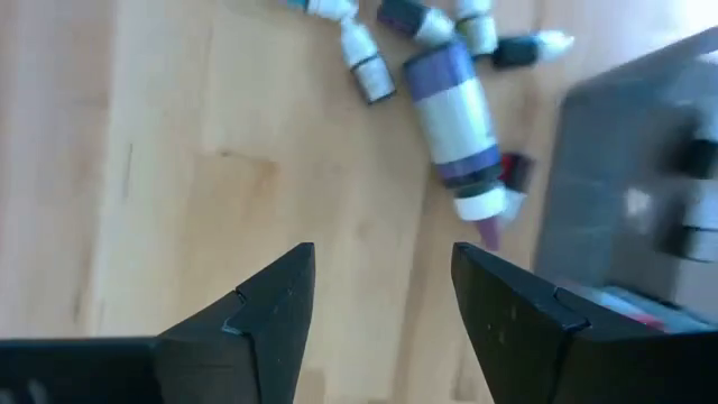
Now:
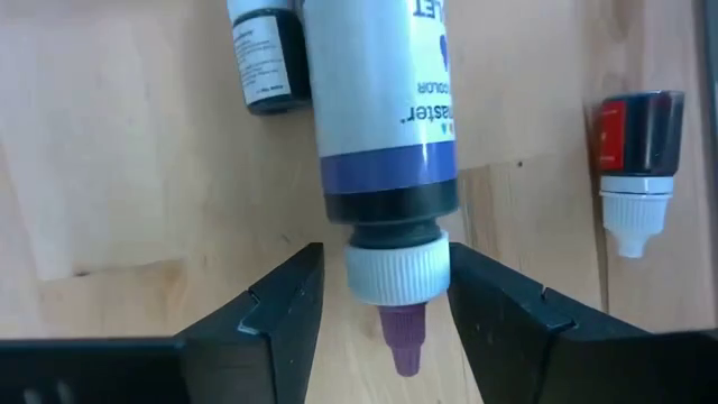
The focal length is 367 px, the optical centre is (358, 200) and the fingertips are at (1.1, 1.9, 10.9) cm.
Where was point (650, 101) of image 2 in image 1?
[520, 159]
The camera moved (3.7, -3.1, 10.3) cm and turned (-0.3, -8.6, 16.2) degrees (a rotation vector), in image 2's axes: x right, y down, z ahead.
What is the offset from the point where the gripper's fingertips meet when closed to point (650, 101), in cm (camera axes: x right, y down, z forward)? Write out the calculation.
Same point in image 1: (520, 159)
Lens distortion: small
With the camera's turn undone = (520, 159) rotated by (0.3, 8.6, -16.2) degrees = (570, 98)
Shift in x = 570 - 650 = -80 px
Pixels from centre = 570 - 358 = 212 px
Depth = (focal length * move right - pixels from centre * move ahead) / shift = (367 * 3.7 - 212 * 10.3) / (-80) = (1357.9 - 2183.6) / (-80) = -825.7 / (-80) = 10.3 cm
Right of the camera = (x - centre x) * depth / focal length = (650 - 358) * 10.3 / 367 = 8.2 cm
Down from the camera = (y - centre y) * depth / focal length = (101 - 200) * 10.3 / 367 = -2.8 cm
Offset = (right, down, depth) - fingertips = (8.2, -2.8, 10.3) - (1.1, 1.9, 10.9) = (7.1, -4.7, -0.6) cm
Between the fingers? no
